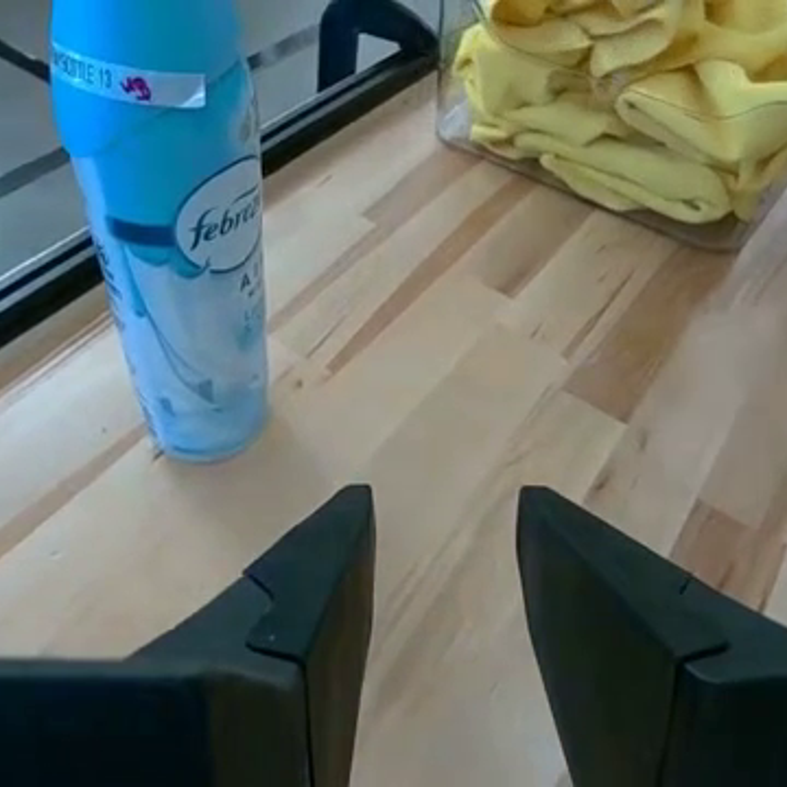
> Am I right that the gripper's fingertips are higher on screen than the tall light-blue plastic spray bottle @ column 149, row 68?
No
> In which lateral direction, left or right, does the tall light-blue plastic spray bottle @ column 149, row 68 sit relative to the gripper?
Left
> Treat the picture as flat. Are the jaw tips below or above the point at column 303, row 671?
Above
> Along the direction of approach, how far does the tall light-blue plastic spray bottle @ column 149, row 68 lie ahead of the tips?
~4.2 inches
